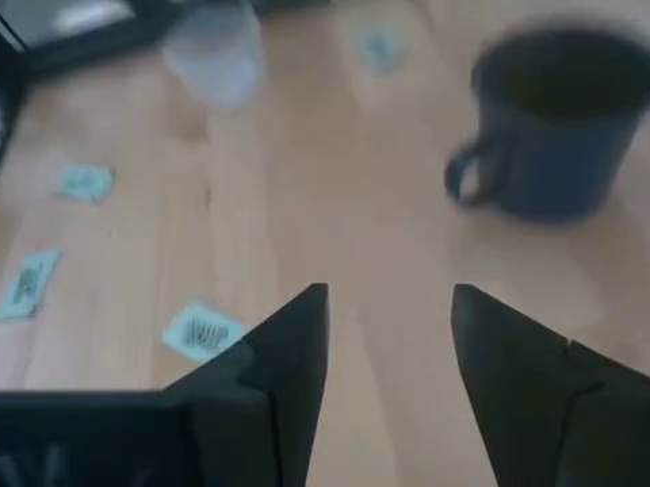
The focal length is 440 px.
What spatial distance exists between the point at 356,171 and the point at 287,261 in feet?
0.316

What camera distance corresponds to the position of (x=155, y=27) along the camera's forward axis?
22.61 inches

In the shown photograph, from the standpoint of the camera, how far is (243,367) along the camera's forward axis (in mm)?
68

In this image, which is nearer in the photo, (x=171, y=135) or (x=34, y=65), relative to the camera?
(x=171, y=135)

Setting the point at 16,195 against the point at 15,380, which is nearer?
the point at 15,380

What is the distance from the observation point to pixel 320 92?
43.2cm

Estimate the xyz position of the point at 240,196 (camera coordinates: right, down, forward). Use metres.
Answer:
(-0.069, -0.039, 0.370)

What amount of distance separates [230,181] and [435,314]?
0.212m

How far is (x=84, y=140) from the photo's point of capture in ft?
1.574

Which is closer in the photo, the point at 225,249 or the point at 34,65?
the point at 225,249

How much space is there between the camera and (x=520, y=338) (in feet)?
0.239

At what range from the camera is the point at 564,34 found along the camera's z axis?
0.266 meters

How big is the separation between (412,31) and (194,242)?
1.029 feet

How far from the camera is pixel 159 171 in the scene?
0.417 metres

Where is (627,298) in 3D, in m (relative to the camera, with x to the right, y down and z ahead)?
(0.176, 0.032, 0.245)

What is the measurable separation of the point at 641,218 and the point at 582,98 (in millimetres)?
88

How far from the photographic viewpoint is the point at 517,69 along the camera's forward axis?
0.278 m
